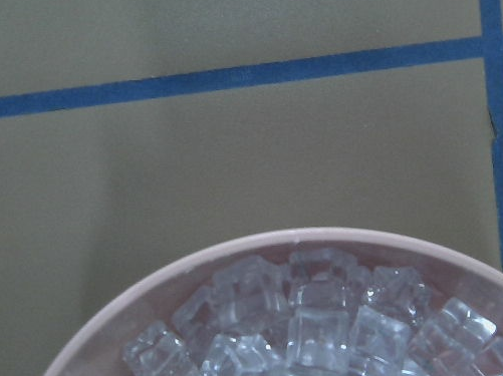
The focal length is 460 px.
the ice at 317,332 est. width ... 0.9in
